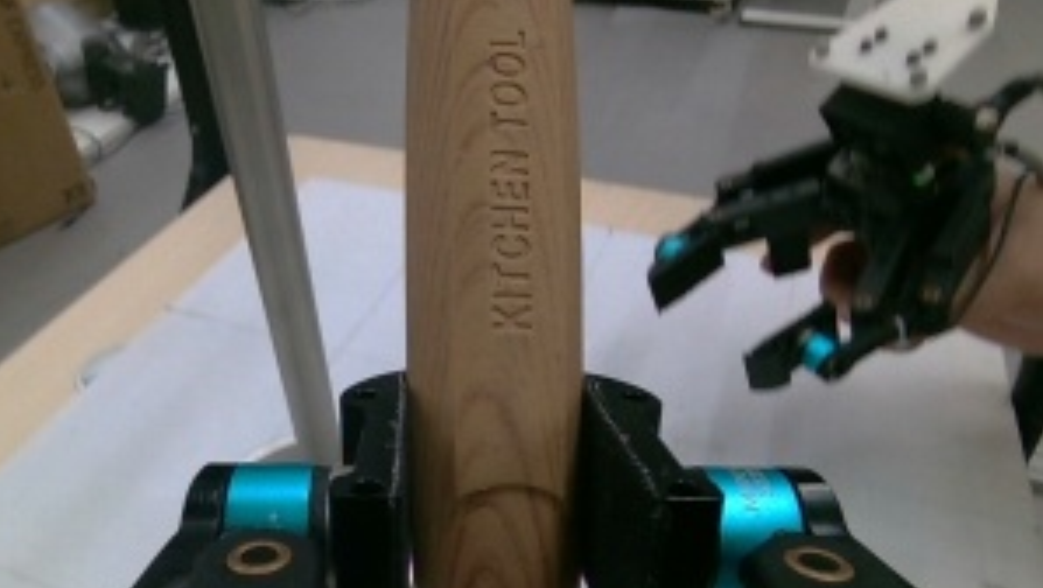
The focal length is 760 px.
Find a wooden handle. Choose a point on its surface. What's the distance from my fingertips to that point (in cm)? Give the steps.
Where the fingertips would meet: at (489, 445), depth ≈ 11.2 cm
Wooden handle: at (495, 113), depth ≈ 9.6 cm
Ahead = object depth - fingertip depth = 9.6 - 11.2 = -1.6 cm
Right of the fingertips ≈ -0.1 cm
Down from the fingertips ≈ -4.3 cm
Total distance = sqrt(ahead^2 + right^2 + down^2) = sqrt((-1.6)^2 + (-0.1)^2 + (-4.3)^2) = 4.6 cm
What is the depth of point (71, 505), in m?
0.388
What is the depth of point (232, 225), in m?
0.606
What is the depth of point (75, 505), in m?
0.388
